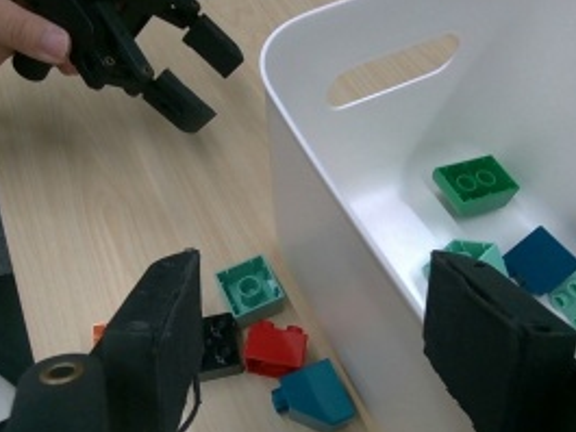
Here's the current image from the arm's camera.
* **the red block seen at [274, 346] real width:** 3.1 cm
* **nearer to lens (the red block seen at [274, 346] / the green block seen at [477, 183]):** the red block
